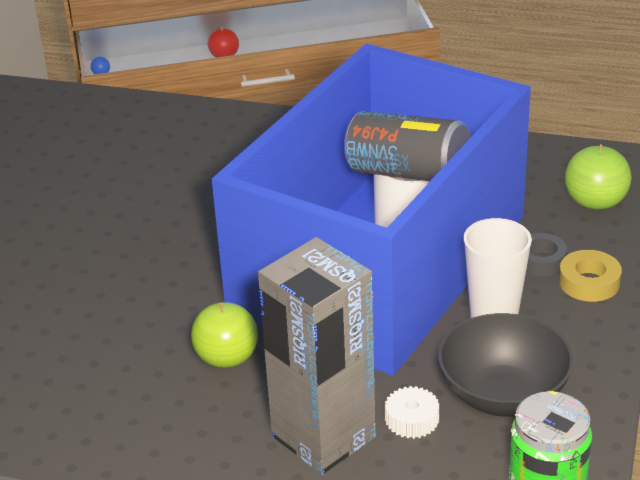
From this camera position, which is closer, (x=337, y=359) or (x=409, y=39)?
(x=337, y=359)

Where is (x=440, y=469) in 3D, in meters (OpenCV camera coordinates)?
(0.110, 0.209, 1.278)

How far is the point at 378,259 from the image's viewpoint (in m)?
1.302

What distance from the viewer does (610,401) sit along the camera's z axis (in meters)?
1.339

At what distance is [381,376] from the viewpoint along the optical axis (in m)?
1.380

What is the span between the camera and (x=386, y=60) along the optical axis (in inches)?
60.91

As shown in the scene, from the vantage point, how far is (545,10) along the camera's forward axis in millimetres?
3901

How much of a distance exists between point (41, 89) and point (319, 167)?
497 millimetres

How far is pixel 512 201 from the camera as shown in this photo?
60.38 inches

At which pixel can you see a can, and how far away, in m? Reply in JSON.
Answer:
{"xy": [402, 144], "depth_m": 1.446}

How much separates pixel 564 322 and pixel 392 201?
9.04 inches

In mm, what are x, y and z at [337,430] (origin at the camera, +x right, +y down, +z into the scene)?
(16, 171, 1263)

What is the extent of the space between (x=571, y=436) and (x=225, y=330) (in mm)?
366

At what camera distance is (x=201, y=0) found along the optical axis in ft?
9.948

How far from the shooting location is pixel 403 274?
132.6 centimetres

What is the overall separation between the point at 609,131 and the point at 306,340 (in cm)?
235.1

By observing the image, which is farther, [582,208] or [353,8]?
[353,8]

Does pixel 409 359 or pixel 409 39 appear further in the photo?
pixel 409 39

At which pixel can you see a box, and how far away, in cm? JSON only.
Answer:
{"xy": [319, 353], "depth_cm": 119.2}
